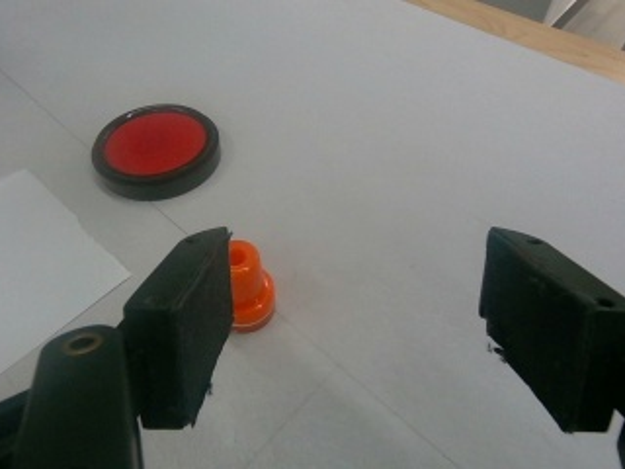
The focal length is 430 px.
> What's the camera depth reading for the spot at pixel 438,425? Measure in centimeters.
15.4 cm
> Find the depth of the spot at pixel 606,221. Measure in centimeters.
21.5 cm
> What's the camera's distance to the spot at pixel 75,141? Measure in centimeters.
25.5 cm
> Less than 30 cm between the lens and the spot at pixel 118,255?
yep
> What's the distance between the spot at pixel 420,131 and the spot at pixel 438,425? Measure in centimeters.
17.1 cm
